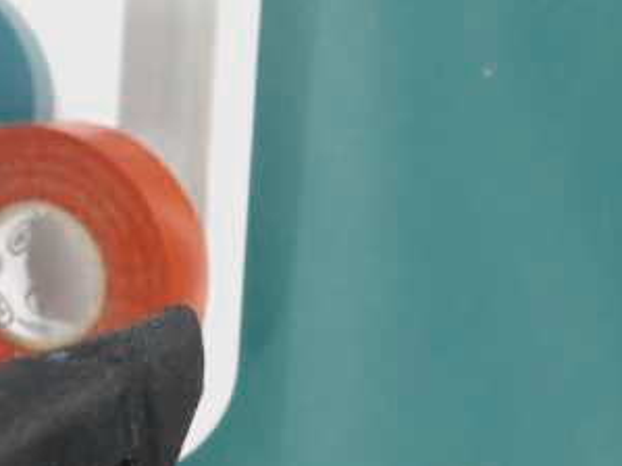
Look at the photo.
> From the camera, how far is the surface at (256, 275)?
37.3 cm
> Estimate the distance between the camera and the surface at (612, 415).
37.1 cm
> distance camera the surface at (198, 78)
35.3 cm
